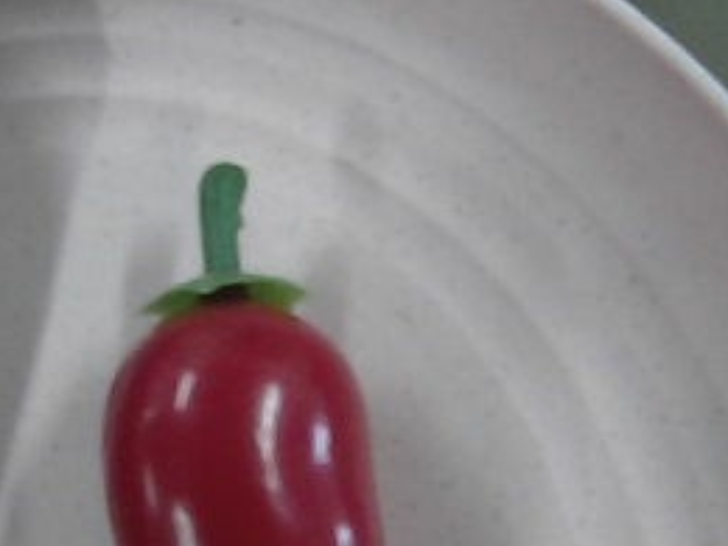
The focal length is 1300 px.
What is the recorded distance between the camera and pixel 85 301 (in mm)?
185

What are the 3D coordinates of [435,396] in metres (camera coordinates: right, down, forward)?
(0.010, 0.017, 0.181)

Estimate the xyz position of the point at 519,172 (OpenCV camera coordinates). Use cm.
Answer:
(2.0, -1.4, 18.0)

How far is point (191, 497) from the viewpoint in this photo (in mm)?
152

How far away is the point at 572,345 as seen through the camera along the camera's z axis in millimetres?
179

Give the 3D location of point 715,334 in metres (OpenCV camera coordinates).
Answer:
(0.044, 0.008, 0.172)

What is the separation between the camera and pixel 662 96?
16.8 cm

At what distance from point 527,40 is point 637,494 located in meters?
0.06

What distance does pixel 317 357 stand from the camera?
0.524ft

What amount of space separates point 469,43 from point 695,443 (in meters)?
0.06

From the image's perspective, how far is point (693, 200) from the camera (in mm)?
170

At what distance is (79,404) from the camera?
0.599 feet

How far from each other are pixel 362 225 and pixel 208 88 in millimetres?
30

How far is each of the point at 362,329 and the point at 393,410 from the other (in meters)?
0.01

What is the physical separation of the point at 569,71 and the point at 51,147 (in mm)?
74

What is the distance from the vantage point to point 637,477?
177 mm

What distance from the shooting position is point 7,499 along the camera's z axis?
0.591ft
